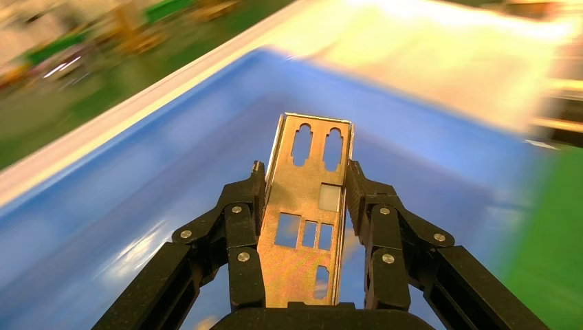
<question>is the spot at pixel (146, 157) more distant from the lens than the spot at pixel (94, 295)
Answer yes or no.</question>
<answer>Yes.</answer>
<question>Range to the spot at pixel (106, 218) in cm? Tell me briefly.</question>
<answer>The camera is 39.8 cm from the spot at pixel (106, 218).</answer>
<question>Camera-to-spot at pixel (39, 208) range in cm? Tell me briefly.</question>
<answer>Estimated at 38.7 cm.</answer>
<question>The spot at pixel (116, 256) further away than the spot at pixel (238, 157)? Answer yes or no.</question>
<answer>No.</answer>
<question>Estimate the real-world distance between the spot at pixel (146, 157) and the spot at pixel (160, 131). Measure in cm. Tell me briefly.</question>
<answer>~4.6 cm</answer>
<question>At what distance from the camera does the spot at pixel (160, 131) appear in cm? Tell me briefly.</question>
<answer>About 45.5 cm.</answer>
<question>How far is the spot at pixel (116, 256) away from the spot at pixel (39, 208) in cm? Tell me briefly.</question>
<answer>My estimate is 13.1 cm.</answer>
